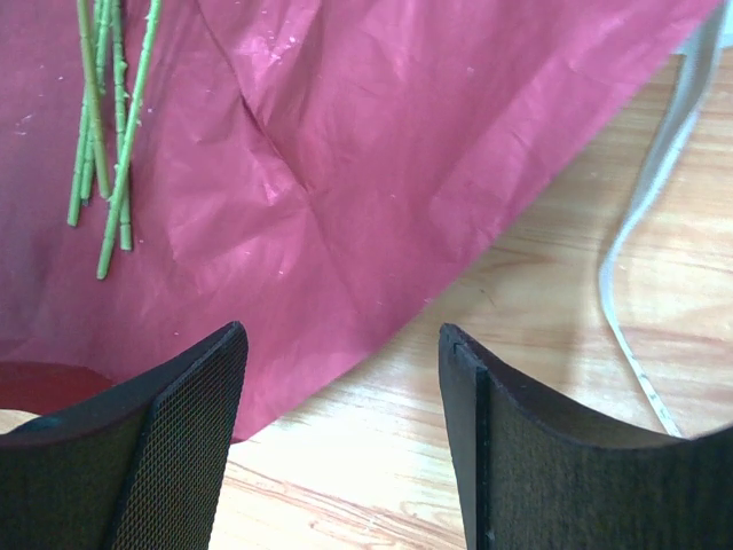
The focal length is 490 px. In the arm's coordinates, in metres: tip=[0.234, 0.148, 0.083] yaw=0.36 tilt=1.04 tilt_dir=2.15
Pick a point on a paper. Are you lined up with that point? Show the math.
Paper: at (364, 125)
Where the gripper would land if it went straight down: (387, 336)
Offset right in the image ≈ -0.006 m
Offset up in the image ≈ 0.083 m
Image right, in the arm's axes = (cos(yaw), sin(yaw)) = (cos(0.36), sin(0.36)) = (0.936, 0.352)
Image up, in the arm's axes = (-sin(yaw), cos(yaw)) = (-0.352, 0.936)
Move = offset right × image right + offset up × image up = -0.006 × (0.936, 0.352) + 0.083 × (-0.352, 0.936) = (-0.035, 0.076) m
Goal = tip + move = (0.234, 0.148) + (-0.035, 0.076) = (0.199, 0.224) m
Distance to move = √((-0.035)² + 0.076²) = 0.084 m
Lined up (within 0.02 m)? 0.084 ≥ 0.02, so no
